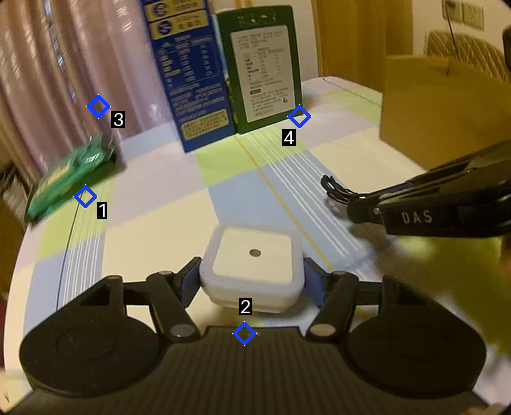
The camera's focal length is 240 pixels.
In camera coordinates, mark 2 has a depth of 6.1 cm.
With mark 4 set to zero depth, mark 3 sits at 57.2 cm.
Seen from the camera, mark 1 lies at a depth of 32.8 cm.
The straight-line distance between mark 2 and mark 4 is 40.2 cm.
